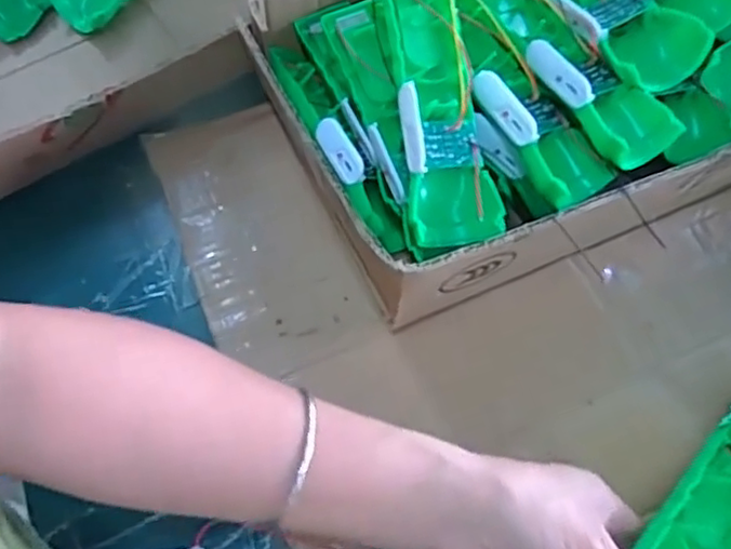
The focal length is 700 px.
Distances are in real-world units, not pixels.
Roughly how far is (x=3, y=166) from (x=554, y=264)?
0.356 m

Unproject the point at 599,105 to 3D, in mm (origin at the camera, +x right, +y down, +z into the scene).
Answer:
(135, -99, 406)

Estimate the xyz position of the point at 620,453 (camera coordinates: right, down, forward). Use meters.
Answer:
(0.134, 0.092, 0.399)

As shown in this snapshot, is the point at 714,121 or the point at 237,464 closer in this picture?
the point at 237,464

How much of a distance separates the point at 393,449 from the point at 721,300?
253mm

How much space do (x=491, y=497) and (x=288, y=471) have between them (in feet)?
0.278

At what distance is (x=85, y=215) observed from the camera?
471 mm

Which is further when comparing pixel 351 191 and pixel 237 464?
pixel 351 191

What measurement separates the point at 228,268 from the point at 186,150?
0.324 ft

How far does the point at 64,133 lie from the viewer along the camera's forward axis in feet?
1.409

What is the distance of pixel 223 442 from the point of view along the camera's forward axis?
0.297 m

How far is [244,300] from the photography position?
17.25 inches

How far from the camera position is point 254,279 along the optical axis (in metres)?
0.444

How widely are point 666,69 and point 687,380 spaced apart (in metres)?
0.178

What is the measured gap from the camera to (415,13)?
38.1cm

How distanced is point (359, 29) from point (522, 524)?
0.279 m

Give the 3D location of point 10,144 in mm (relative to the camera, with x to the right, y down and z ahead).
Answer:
(-219, -80, 412)

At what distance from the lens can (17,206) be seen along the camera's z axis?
0.469 metres

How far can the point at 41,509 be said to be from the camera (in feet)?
1.275

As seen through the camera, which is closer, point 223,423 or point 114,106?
point 223,423

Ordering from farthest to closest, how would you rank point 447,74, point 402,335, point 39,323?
point 402,335 > point 447,74 > point 39,323

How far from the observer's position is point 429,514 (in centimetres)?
31.2

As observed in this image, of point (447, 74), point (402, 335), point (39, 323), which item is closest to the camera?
point (39, 323)
